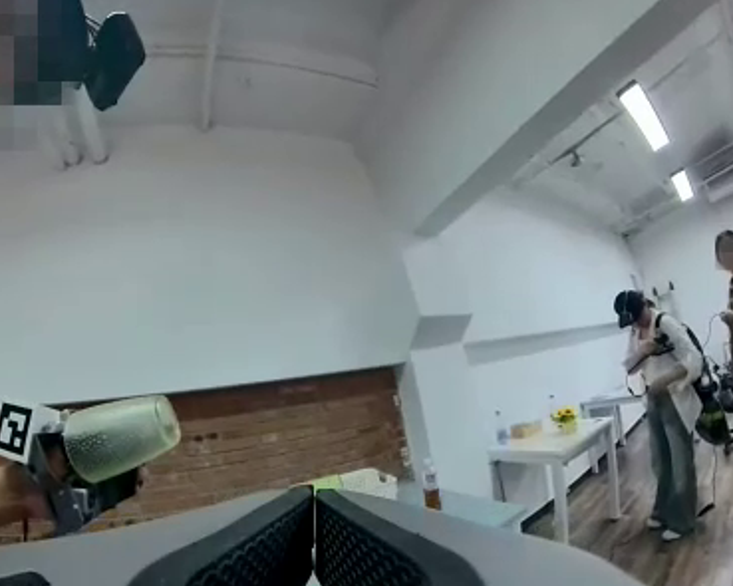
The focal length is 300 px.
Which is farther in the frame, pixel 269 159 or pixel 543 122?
pixel 269 159

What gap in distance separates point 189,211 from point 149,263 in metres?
0.37

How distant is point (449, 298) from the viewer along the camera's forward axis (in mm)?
1718

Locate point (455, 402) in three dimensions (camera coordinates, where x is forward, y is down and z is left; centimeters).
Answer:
(166.3, 61.3, -53.0)

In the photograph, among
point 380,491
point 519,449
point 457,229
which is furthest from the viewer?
point 457,229

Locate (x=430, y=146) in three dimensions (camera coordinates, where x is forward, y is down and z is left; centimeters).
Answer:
(159.9, -79.2, -35.4)

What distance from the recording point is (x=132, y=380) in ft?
3.32

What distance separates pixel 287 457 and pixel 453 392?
39.42 inches

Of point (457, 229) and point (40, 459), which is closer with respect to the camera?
point (40, 459)

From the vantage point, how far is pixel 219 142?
170.7 centimetres

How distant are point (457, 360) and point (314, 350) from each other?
881 mm

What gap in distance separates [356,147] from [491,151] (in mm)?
1189

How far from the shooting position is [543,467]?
208.3 centimetres

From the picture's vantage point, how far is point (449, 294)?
5.673 ft

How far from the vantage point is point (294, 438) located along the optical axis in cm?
135.9

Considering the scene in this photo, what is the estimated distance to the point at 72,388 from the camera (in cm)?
86.9

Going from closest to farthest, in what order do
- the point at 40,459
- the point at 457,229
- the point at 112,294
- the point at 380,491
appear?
1. the point at 40,459
2. the point at 380,491
3. the point at 112,294
4. the point at 457,229

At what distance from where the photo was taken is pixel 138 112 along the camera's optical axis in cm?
141.7

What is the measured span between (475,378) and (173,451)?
1.93m

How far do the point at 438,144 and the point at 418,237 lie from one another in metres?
0.52

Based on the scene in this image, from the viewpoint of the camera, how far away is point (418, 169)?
169.6 cm

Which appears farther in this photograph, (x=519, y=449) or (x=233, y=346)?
(x=519, y=449)

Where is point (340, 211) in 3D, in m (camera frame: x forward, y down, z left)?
(1.891, -0.514, 0.154)
